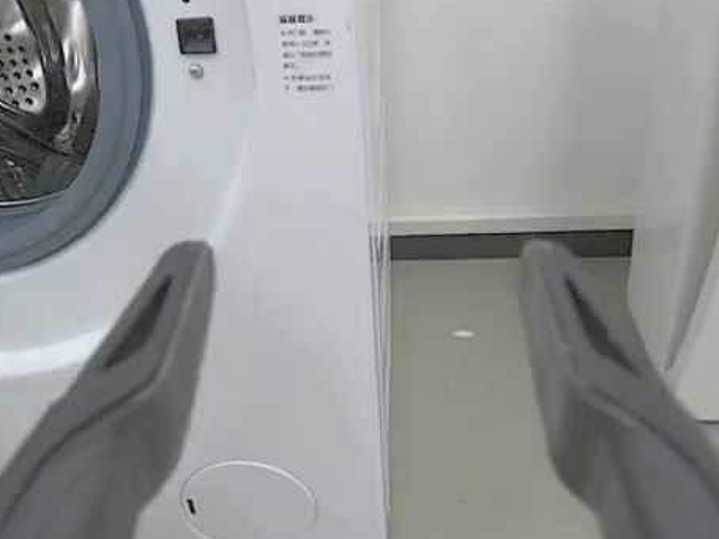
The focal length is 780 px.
distance camera to pixel (290, 490) ... 64.9 centimeters
distance camera to pixel (499, 300) ... 104.1 centimeters
distance camera to pixel (568, 166) ... 103.0 centimeters
distance camera to pixel (109, 304) ... 57.3 centimeters
distance camera to pixel (149, 122) ... 49.6 centimeters
distance camera to pixel (469, 273) ... 109.8 centimeters
pixel (324, 361) depth value ... 57.0 centimeters
direct distance pixel (469, 273)–pixel (290, 490) ... 52.6 centimeters
